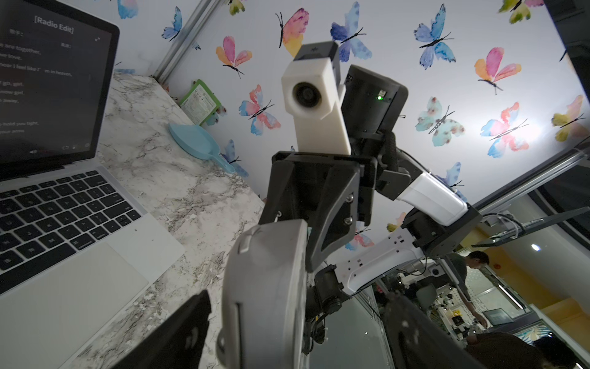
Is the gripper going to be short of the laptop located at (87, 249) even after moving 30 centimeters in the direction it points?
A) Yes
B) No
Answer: B
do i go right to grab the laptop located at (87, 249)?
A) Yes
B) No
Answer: B
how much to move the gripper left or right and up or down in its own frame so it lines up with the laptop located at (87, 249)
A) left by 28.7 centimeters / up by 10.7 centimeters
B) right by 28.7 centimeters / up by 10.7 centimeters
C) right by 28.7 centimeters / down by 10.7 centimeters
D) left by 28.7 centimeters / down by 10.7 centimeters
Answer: D
